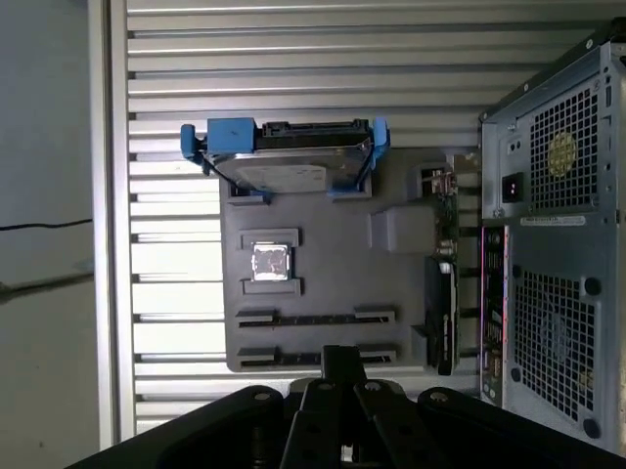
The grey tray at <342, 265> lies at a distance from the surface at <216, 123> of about 19cm.
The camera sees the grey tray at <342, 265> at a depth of 37cm.
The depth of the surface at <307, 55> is 37cm.
